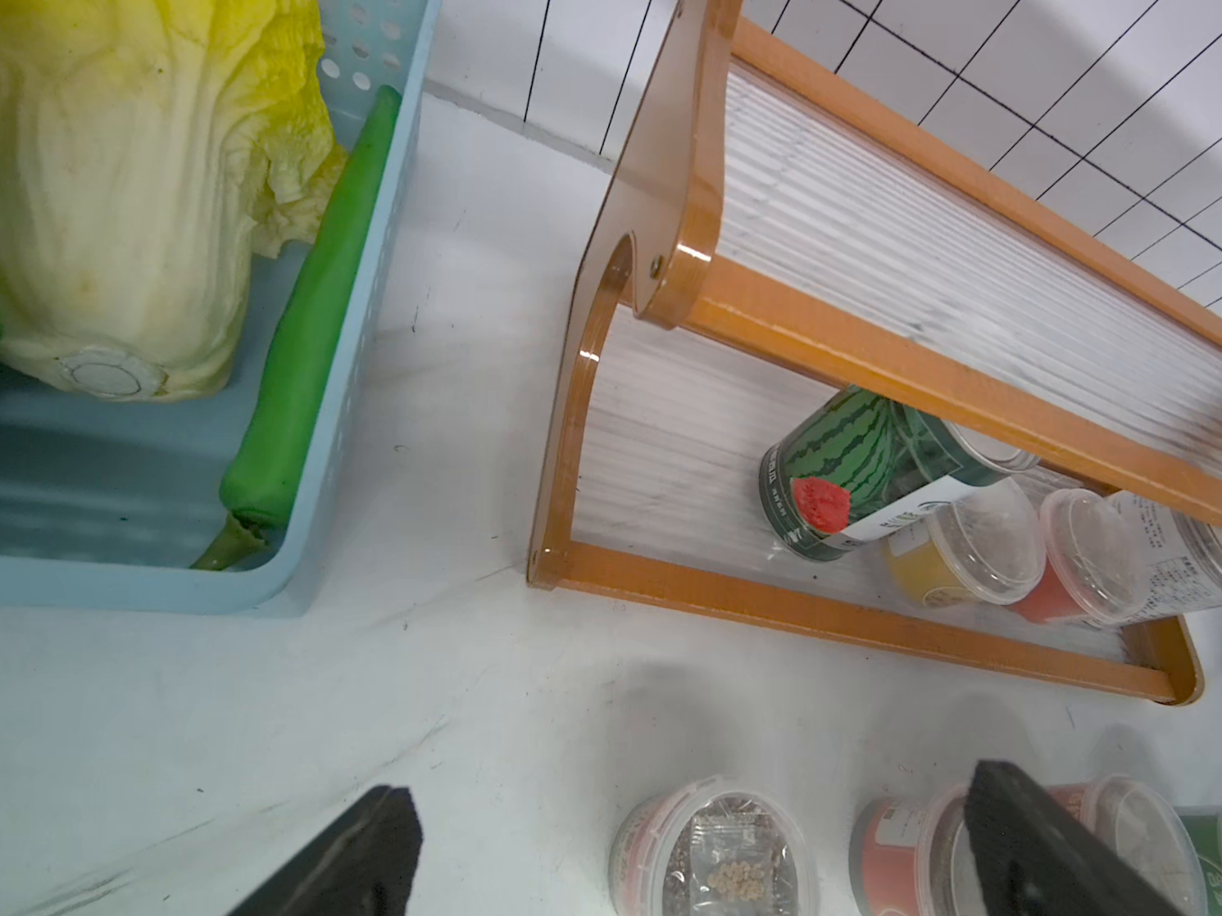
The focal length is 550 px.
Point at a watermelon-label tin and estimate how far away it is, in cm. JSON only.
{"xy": [860, 474], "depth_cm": 25.2}
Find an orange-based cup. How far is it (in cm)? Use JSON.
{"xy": [962, 541], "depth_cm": 29.0}
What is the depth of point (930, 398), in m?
0.180
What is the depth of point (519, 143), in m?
0.359
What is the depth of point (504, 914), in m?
0.211
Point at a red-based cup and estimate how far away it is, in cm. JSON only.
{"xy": [1081, 559], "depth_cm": 32.6}
